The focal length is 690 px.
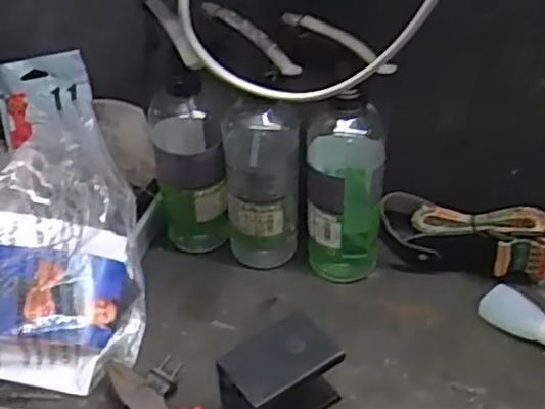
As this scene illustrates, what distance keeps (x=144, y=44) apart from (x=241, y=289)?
0.24 metres

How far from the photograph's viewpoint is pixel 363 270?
0.65m

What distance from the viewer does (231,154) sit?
2.001 ft

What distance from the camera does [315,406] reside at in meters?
0.54

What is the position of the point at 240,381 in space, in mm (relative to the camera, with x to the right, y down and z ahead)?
(-23, 127, 495)

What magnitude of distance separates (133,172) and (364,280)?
0.26 m

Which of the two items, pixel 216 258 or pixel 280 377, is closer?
pixel 280 377

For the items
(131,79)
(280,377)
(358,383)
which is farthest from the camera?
(131,79)

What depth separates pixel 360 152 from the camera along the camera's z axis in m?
0.60

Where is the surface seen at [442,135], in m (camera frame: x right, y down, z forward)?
(0.143, -0.058, 0.592)

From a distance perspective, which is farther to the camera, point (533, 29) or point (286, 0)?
point (286, 0)

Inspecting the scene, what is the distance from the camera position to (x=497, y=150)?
23.37 inches

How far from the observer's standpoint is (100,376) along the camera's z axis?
0.56 meters

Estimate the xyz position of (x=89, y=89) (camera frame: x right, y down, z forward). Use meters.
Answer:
(-0.178, -0.112, 0.667)

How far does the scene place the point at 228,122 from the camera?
0.59 meters

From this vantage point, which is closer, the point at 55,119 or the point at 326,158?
the point at 326,158

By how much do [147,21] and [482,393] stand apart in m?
0.40

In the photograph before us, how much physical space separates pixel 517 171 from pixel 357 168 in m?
0.14

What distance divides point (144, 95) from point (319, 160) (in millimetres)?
176

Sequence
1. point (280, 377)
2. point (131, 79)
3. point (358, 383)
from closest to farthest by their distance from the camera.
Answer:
point (280, 377)
point (358, 383)
point (131, 79)

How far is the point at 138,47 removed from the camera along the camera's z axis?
60.7 centimetres

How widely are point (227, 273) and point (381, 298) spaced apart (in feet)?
0.48

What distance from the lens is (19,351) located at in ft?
1.82
